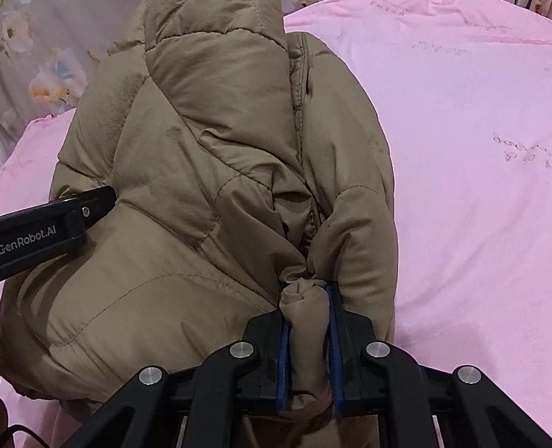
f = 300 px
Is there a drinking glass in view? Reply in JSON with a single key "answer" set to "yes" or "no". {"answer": "no"}
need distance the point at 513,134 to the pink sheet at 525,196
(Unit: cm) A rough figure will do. 8
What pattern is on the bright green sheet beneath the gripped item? The sheet is pink, not green.
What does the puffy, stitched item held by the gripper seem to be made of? Quilted, padded fabric
